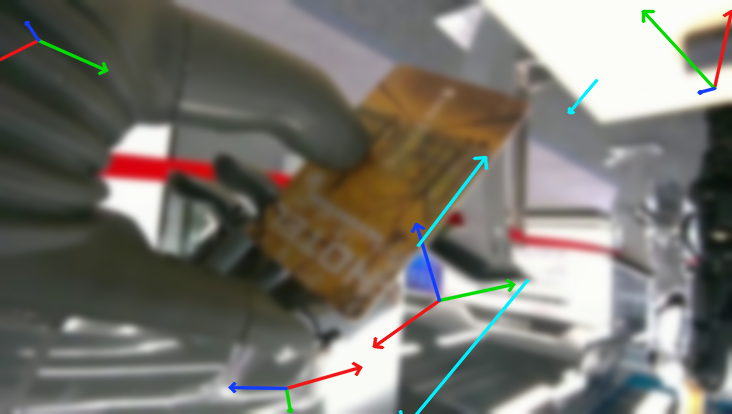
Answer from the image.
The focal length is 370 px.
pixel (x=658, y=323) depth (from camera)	1.6 m
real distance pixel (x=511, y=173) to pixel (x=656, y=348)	1.0 m
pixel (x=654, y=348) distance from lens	1.6 m
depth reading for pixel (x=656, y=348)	1.6 m
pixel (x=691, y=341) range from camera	1.6 m
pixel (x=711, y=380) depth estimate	1.5 m
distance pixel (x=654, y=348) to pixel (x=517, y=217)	0.8 m
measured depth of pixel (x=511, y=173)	1.9 m
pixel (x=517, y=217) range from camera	1.9 m
